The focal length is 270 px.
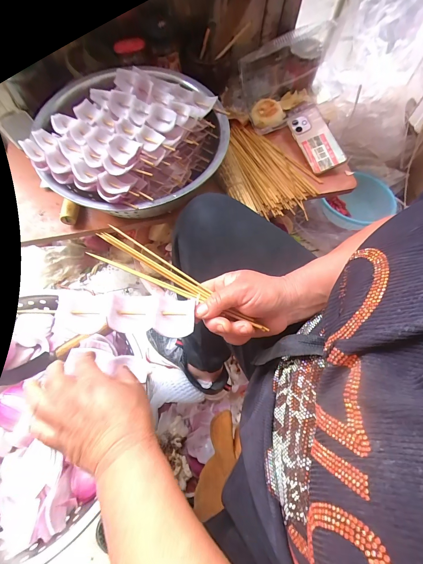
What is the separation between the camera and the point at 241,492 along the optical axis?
1.014 feet

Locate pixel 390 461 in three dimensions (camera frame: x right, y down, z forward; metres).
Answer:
(0.079, 0.079, 0.117)

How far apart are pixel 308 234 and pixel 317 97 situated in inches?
15.92

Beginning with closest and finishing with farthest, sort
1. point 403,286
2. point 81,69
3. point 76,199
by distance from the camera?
1. point 403,286
2. point 76,199
3. point 81,69

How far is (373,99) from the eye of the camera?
77.3 centimetres

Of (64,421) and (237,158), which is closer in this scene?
(64,421)

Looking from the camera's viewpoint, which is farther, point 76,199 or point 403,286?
point 76,199

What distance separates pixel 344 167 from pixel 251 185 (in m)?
0.241

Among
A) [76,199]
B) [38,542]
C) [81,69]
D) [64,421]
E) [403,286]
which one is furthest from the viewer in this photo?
[81,69]

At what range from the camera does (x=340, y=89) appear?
2.385 ft

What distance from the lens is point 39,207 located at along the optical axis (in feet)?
1.883

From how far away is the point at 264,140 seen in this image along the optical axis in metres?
0.684

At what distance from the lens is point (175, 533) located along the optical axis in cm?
17.5

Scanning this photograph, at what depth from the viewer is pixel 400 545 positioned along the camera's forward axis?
0.102 metres

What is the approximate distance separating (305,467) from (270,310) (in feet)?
0.461

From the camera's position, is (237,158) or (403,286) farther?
(237,158)

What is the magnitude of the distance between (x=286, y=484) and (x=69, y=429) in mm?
193

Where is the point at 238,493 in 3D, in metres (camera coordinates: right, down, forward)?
(0.031, 0.246, 0.309)

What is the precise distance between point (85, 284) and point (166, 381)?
39.6 centimetres

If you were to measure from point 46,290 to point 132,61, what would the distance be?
0.632 m

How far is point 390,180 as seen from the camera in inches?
34.94

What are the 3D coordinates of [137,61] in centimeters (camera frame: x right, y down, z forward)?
(-16.2, -48.5, 58.4)

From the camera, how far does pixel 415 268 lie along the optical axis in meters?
0.164
